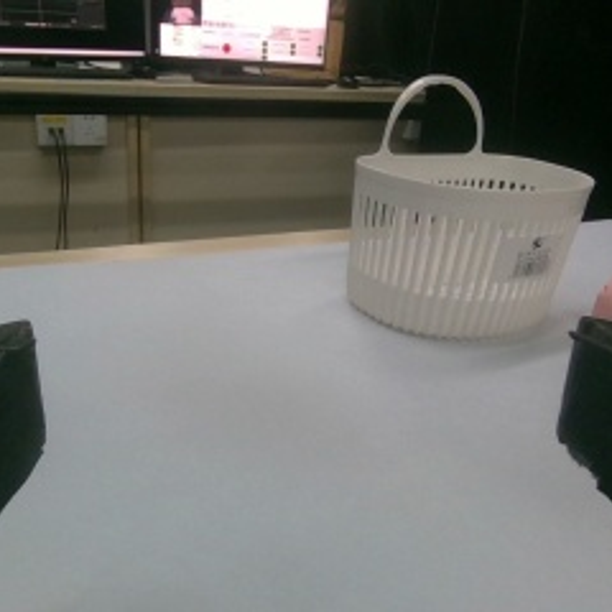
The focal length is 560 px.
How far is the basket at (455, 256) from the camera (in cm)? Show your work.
True size ≈ 14.1 cm
Edge pixels: (356, 177), (567, 254)
Size in the image = √((567 − 356)² + (254 − 177)²) = 225 px
Distance from the camera = focal length × true size / size in the image = 560 × 14.1 / 225 = 35.1 cm
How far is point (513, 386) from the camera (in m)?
0.31
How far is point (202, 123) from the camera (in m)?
1.52
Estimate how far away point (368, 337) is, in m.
0.35
